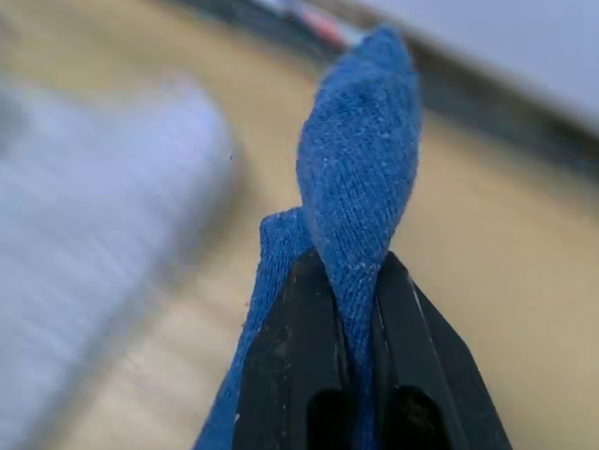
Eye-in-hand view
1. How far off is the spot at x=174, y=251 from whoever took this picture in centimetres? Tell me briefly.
The spot at x=174, y=251 is at a depth of 17.7 centimeters.
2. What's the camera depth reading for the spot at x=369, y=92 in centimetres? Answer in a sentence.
From the viewpoint of this photo, the spot at x=369, y=92 is 8.6 centimeters away.
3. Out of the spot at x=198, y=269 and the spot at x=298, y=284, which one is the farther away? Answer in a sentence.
Looking at the spot at x=198, y=269 and the spot at x=298, y=284, the one further back is the spot at x=198, y=269.
